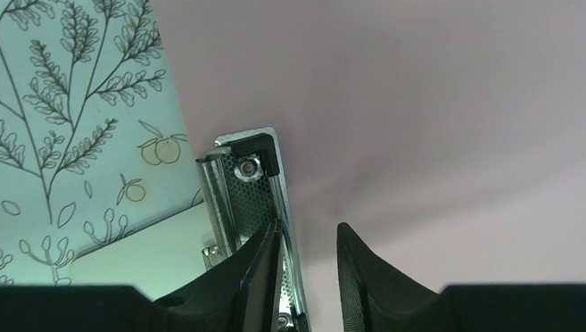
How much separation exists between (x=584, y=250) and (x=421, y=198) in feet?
0.362

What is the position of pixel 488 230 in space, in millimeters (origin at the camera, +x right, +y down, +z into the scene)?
(94, 31, 179)

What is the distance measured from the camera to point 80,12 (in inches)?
4.81

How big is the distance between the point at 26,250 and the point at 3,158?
36 mm

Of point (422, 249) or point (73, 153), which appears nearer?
point (73, 153)

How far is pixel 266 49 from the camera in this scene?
134mm

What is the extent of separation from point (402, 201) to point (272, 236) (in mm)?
67

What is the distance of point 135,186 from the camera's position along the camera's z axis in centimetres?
14.3

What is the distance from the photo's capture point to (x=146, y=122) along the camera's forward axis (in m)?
0.136

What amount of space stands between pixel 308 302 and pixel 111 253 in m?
0.084

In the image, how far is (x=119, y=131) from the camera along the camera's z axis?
0.136 metres

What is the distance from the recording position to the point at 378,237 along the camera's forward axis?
167 millimetres

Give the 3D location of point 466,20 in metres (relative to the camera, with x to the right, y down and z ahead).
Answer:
(0.066, -0.055, 0.143)

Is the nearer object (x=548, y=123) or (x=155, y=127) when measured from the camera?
(x=155, y=127)

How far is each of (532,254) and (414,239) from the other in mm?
72

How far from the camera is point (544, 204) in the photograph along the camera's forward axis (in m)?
0.180

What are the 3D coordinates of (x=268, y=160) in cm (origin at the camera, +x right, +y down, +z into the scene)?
(-0.9, -0.2, 13.9)

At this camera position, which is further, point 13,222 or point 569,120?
point 569,120

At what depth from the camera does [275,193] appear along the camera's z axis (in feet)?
0.468

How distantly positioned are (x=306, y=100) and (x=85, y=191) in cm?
8.6

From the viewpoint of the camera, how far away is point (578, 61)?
0.158 m
